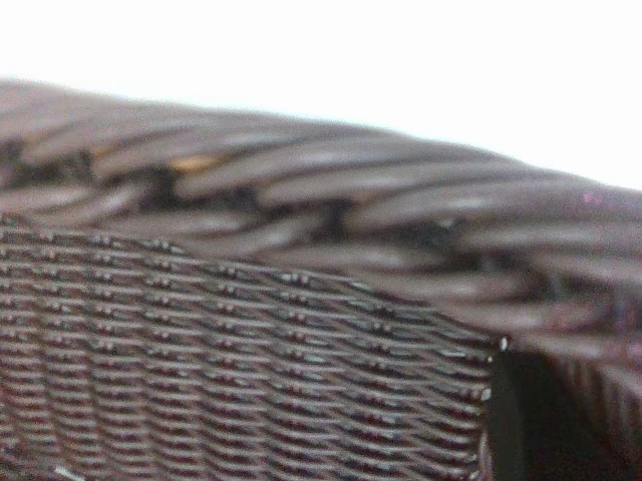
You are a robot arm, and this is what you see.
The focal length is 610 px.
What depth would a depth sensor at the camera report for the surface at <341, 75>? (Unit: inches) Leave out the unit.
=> 6.7
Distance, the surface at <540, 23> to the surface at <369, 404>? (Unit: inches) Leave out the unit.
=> 4.6
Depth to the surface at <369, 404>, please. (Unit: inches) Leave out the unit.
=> 7.4
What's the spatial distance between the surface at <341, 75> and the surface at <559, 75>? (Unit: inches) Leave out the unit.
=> 2.2
